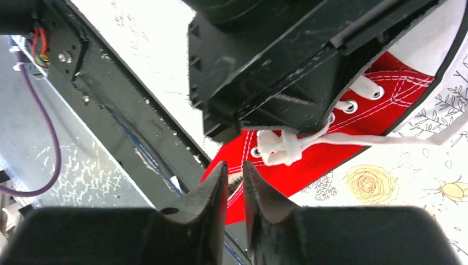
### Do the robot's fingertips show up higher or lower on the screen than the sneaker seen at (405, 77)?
Lower

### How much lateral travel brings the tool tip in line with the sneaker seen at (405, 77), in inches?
3.6 inches to the right

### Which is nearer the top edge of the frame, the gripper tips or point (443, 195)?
The gripper tips

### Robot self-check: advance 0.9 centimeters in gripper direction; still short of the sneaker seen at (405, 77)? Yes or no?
Yes

